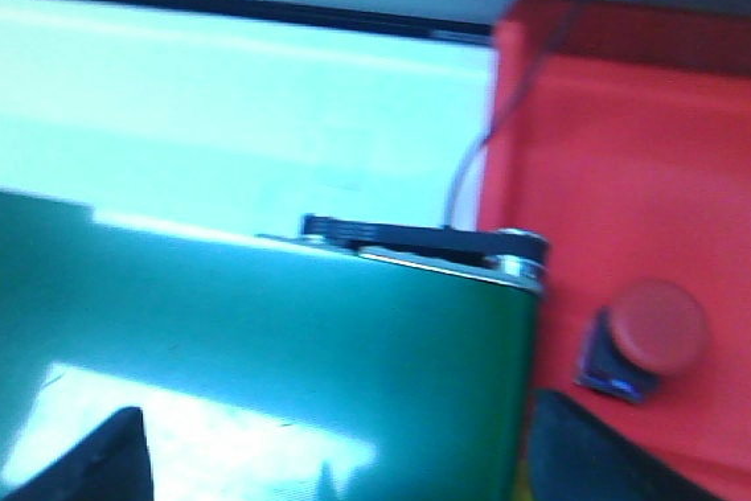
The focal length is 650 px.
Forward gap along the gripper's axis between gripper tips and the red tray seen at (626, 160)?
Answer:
27.0cm.
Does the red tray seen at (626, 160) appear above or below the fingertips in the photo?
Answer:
Above.
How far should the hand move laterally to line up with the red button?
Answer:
12.6cm right.
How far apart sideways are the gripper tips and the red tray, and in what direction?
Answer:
16.0cm right.
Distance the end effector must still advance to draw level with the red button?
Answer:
14.3cm.
